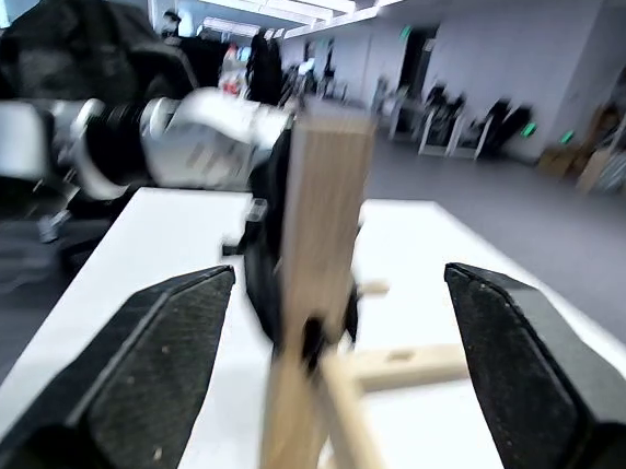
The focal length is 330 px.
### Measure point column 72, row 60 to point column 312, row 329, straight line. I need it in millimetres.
distance from point column 72, row 60 to point column 312, row 329 is roughly 1095 mm

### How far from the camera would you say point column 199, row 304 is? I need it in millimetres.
Judging by eye, point column 199, row 304 is 81 mm from the camera.

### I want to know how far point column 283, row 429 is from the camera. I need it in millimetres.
Looking through the camera, point column 283, row 429 is about 169 mm away.

